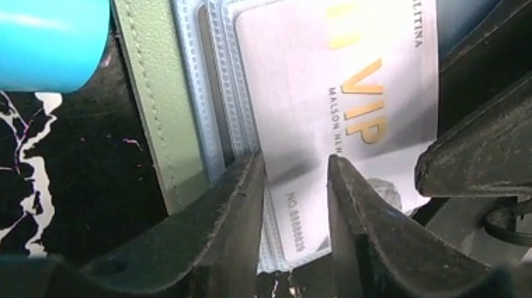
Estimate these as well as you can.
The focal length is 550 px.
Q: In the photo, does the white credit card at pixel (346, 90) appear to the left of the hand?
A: No
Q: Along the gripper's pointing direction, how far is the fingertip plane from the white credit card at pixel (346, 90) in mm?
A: About 12 mm
